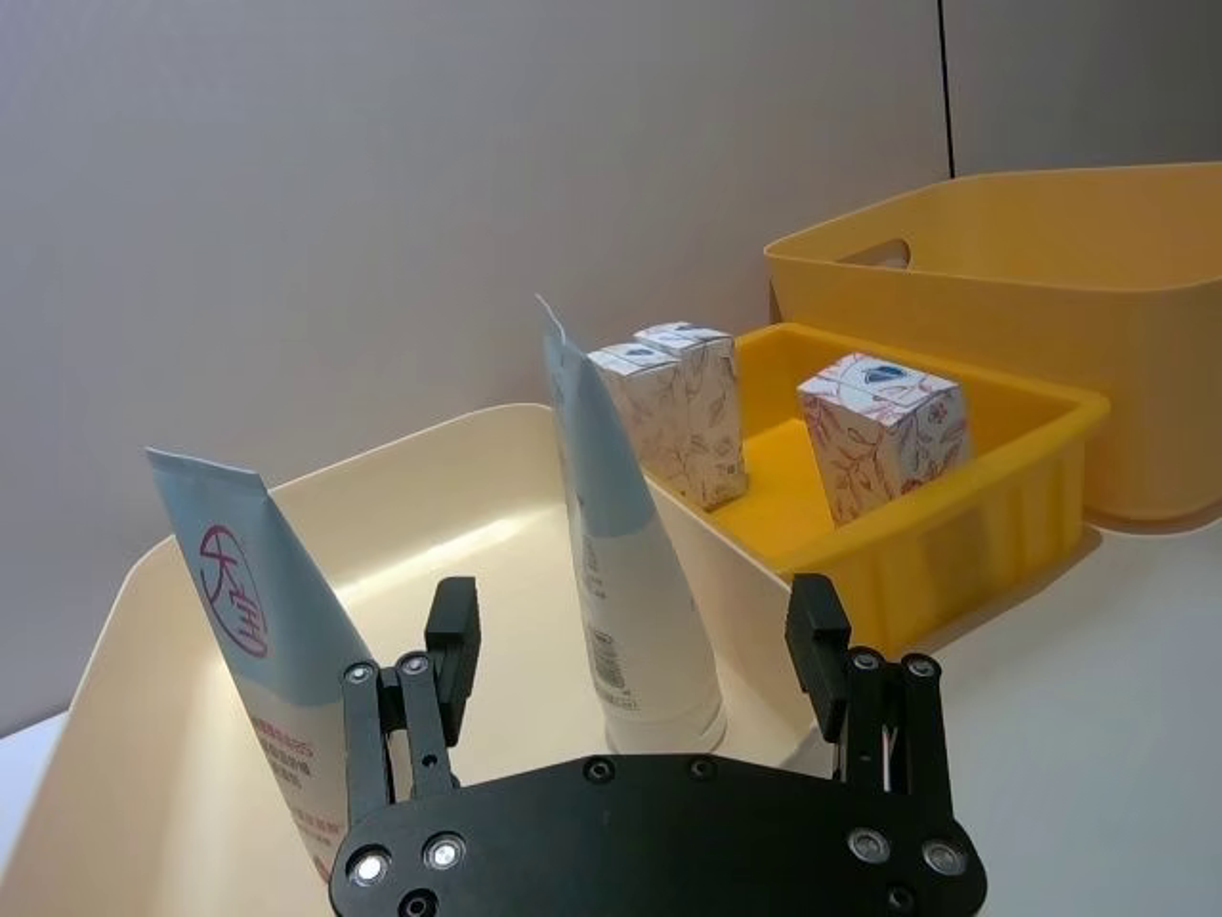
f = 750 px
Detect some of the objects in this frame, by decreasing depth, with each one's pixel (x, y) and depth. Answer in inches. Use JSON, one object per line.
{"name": "yellow plastic basket", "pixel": [1108, 281], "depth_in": 19.6}
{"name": "small floral box", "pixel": [709, 394], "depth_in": 16.6}
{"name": "small floral box", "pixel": [644, 383], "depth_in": 15.6}
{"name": "cream plastic bin", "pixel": [159, 795], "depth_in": 12.3}
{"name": "yellow plastic basket", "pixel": [909, 568], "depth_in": 11.5}
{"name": "small floral box", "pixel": [881, 430], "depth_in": 11.1}
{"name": "blue and white tube", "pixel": [648, 644], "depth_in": 10.0}
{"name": "blue and white tube", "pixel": [281, 631], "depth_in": 7.4}

